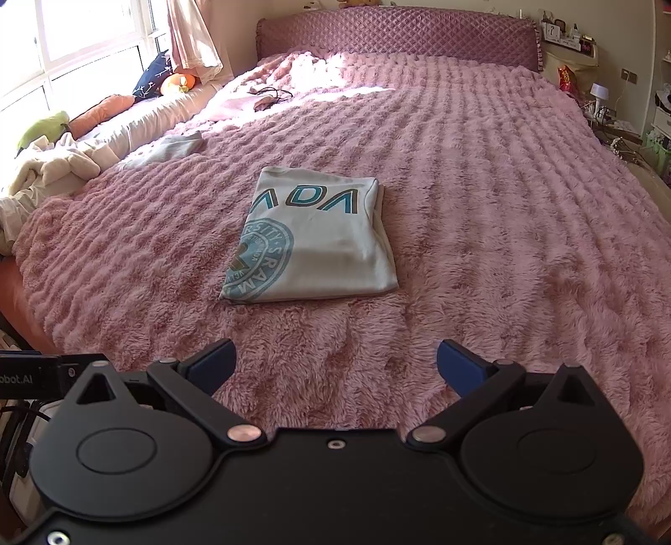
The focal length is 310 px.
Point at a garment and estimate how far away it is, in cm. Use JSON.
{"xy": [313, 239], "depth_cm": 44.5}
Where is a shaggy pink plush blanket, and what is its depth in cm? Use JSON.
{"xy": [532, 252], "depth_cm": 41.7}
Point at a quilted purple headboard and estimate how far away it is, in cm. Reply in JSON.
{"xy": [420, 31], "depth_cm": 153.1}
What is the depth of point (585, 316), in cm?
31.9
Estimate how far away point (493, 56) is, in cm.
145.8
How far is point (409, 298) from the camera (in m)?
0.385
